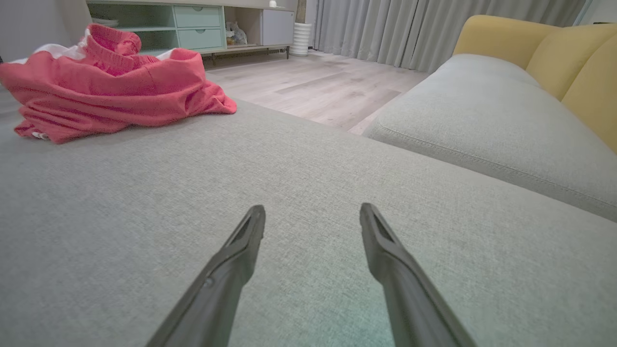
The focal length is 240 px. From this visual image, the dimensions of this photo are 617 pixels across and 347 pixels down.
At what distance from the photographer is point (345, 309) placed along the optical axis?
138mm

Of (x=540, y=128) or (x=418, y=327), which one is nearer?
(x=418, y=327)

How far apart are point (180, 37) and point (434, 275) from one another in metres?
2.282

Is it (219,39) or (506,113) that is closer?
(506,113)

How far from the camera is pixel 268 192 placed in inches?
8.49

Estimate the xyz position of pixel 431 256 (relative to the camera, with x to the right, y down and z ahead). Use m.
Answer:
(0.089, 0.047, 0.172)

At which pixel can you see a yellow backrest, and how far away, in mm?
(555,53), 1343 mm

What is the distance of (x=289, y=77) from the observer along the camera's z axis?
2.147 meters

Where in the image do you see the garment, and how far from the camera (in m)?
(106,89), 0.263 m

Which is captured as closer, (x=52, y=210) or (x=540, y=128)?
(x=52, y=210)

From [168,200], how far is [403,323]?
201 millimetres

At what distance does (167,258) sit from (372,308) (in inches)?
5.36

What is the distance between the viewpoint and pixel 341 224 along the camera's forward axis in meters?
0.190

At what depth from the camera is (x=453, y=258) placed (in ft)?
0.566

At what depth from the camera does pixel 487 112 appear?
555 mm

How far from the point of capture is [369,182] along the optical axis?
0.795ft

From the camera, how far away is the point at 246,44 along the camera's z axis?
2.397 m

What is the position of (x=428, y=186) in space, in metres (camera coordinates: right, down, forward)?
(0.126, -0.006, 0.248)

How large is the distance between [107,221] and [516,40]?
2.862 meters
